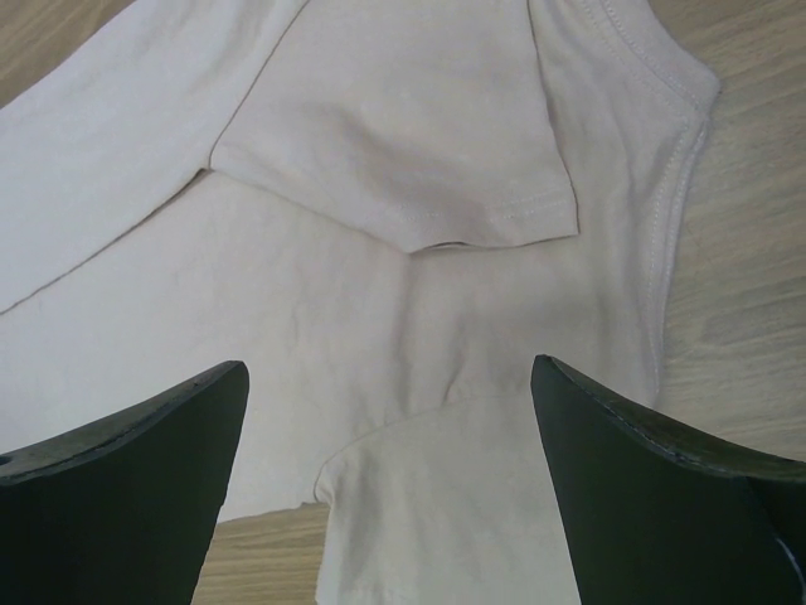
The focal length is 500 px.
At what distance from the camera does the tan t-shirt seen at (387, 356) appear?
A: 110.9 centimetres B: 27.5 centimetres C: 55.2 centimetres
B
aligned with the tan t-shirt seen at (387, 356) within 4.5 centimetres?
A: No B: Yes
A
